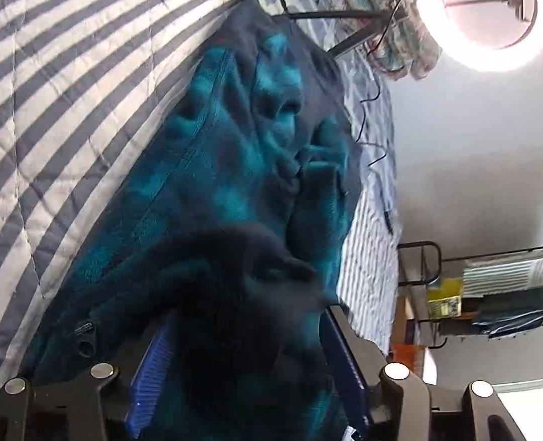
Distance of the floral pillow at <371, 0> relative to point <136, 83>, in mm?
934 millimeters

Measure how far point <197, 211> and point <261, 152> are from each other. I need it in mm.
87 millimeters

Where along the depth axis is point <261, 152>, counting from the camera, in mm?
235 millimeters

